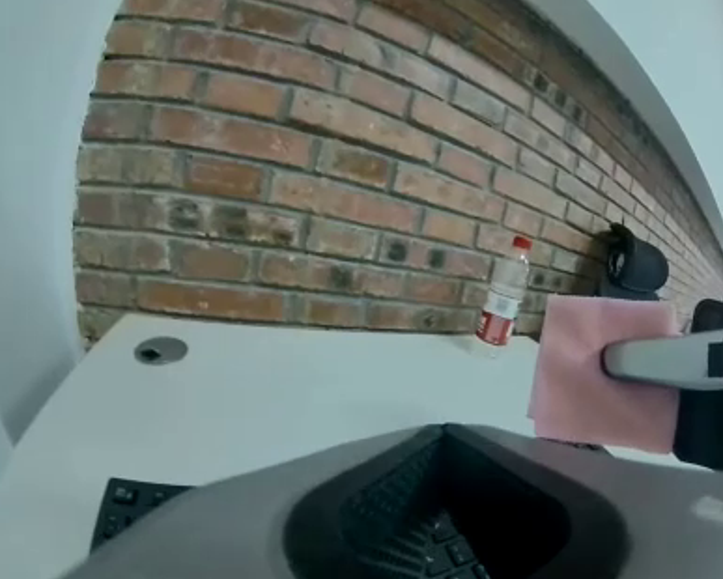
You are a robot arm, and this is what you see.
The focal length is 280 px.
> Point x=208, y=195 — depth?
Around 381 millimetres.
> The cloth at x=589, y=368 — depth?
Around 140 millimetres.
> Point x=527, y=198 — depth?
Around 502 millimetres.
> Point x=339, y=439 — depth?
Around 259 millimetres.
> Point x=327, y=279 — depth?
Around 459 millimetres.
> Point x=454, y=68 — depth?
Around 391 millimetres.
